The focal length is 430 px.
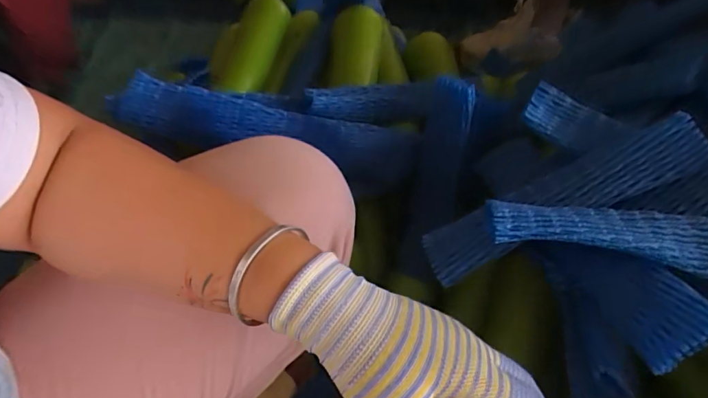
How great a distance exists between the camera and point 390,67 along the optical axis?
25.35 inches

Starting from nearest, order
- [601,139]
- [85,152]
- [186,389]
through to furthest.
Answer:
[85,152], [186,389], [601,139]

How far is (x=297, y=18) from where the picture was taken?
2.038 feet

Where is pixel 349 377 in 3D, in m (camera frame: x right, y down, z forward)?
(-0.002, 0.089, 0.213)

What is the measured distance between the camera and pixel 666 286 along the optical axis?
28.5 cm

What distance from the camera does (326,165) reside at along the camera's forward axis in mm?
353

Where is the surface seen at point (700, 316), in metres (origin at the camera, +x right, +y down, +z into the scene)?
(0.220, 0.075, 0.263)

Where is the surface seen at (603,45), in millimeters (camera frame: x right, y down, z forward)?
(303, -186, 514)

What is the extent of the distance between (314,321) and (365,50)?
0.486 m

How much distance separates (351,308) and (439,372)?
0.053m

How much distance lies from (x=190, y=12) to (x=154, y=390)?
104.8cm

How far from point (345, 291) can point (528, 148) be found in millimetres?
289

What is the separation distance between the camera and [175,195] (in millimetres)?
264

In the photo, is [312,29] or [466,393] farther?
[312,29]

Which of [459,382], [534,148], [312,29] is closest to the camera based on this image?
[459,382]

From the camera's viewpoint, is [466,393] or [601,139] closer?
[466,393]

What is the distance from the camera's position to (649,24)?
0.488 metres

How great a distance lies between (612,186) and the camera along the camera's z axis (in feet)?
1.131

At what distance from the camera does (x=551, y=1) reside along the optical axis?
0.853 meters

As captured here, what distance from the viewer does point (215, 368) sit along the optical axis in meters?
0.331

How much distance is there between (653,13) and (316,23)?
42.5 cm

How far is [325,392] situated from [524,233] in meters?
0.373

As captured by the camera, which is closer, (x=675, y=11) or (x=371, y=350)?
(x=371, y=350)
